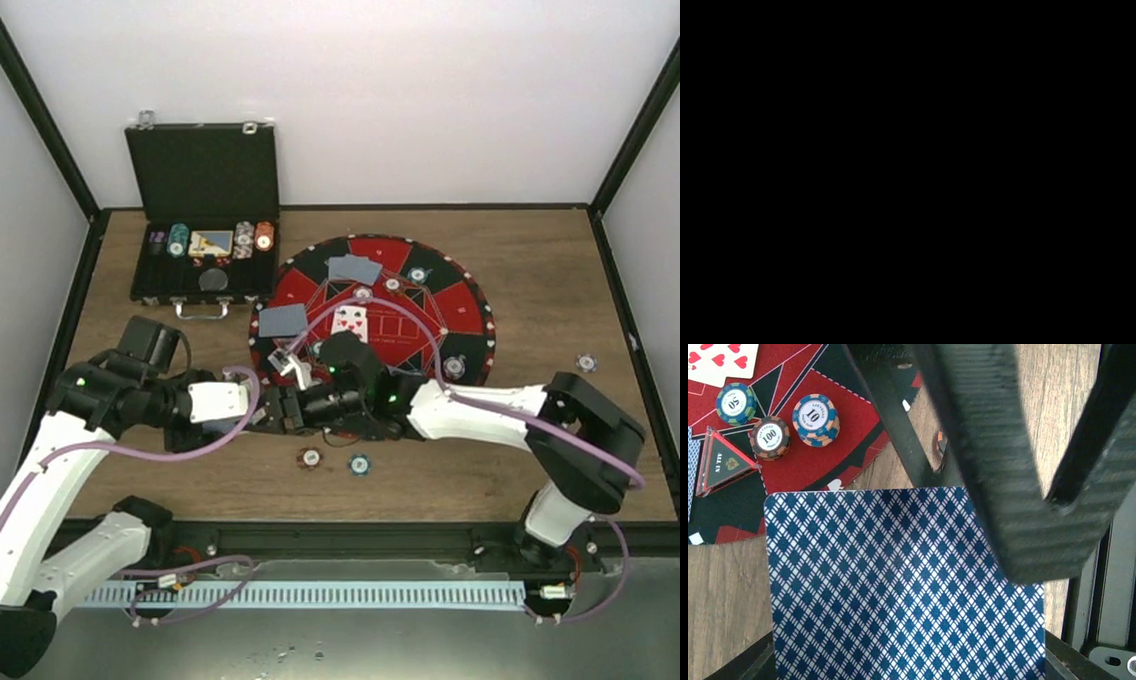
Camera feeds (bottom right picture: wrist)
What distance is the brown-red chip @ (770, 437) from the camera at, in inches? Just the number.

11.3

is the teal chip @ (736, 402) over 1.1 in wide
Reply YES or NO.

YES.

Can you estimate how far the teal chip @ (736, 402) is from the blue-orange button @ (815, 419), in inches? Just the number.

3.5

